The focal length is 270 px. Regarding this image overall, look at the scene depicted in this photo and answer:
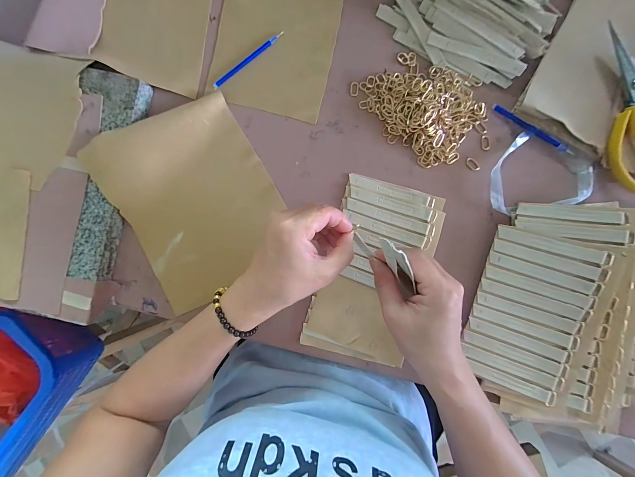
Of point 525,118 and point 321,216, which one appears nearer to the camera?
point 321,216

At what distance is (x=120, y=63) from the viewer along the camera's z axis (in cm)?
32.9

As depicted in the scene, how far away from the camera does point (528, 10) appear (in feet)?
0.964

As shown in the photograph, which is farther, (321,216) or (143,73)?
(143,73)

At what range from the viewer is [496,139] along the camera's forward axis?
1.068 feet

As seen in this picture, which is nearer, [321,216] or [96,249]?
[321,216]

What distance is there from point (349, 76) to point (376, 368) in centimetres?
36.6

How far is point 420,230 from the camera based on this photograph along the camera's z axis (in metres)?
0.315

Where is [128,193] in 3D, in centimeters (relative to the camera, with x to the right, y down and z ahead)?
(-22.6, -5.4, 31.9)

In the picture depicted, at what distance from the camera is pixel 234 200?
327 millimetres

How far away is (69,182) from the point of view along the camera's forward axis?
31.5 cm

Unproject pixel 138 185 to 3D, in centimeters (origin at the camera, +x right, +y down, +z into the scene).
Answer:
(-21.3, -6.3, 31.9)

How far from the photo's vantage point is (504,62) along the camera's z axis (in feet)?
1.036

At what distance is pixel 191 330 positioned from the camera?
0.868ft

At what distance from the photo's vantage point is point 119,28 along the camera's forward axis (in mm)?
342

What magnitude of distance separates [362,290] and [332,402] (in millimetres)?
124

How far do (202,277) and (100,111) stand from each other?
0.231 m

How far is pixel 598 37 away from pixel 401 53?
21.4cm

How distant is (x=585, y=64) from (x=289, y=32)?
1.162 feet

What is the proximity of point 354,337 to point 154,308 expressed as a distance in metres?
0.254

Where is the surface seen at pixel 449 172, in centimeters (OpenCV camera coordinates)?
(16.2, -8.1, 32.6)
